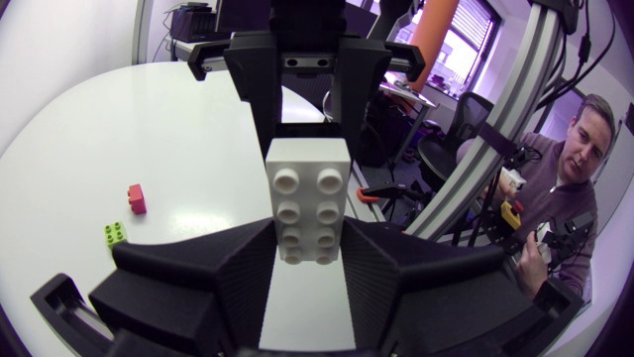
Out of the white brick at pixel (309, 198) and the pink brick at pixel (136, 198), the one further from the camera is the pink brick.
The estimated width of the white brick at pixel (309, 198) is 30 mm.
